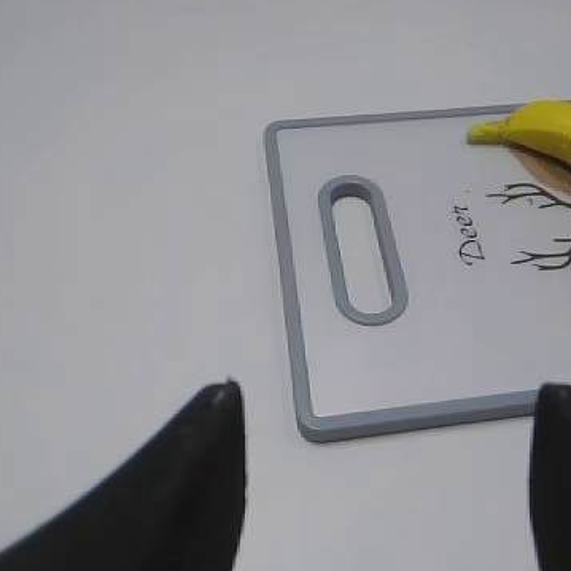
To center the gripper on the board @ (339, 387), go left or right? Left, no doubt.
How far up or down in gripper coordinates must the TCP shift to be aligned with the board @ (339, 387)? Move 13.5 cm down.
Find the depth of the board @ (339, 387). Its depth is about 39.0 cm.
